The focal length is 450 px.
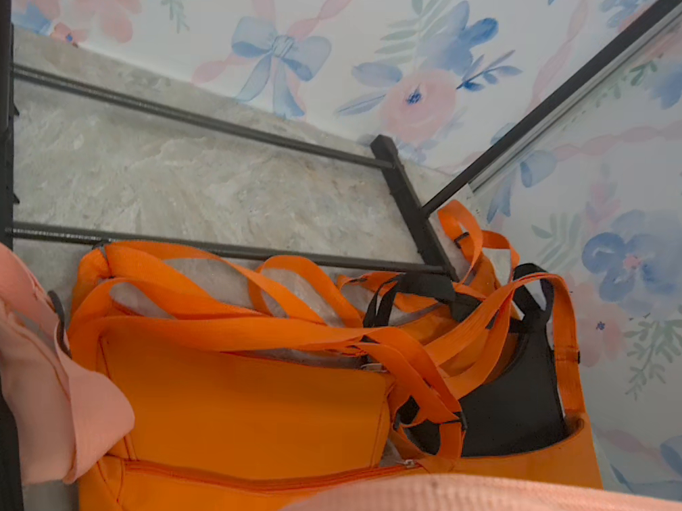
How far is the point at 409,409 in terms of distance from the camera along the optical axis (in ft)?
1.556

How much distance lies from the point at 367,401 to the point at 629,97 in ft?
2.228

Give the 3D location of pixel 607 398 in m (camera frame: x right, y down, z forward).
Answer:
(0.403, 0.215, 0.797)

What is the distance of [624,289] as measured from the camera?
2.641ft

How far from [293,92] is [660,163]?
1.812ft

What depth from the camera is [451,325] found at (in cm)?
59.3

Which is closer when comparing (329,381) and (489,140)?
(329,381)

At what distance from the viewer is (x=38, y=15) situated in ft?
1.576

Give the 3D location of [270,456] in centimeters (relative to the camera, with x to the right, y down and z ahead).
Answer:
(-5.7, 15.1, 34.7)

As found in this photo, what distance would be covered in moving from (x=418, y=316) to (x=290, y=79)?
36.6cm

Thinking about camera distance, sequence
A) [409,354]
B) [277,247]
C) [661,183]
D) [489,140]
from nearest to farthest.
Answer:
[409,354]
[277,247]
[661,183]
[489,140]

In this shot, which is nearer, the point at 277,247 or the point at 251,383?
the point at 251,383

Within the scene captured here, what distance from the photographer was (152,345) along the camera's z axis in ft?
1.109

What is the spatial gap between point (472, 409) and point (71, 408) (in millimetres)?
426

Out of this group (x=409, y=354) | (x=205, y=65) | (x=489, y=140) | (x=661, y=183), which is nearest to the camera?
(x=409, y=354)

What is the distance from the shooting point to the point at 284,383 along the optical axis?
0.395m

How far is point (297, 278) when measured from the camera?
0.504 meters

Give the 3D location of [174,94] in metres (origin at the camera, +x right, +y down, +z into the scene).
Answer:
(-0.213, -0.190, 0.558)

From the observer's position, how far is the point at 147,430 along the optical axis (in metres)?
0.297

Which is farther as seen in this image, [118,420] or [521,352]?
[521,352]

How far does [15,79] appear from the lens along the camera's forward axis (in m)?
0.411

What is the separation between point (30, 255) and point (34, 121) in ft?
0.488

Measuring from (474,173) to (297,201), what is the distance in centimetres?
25.1
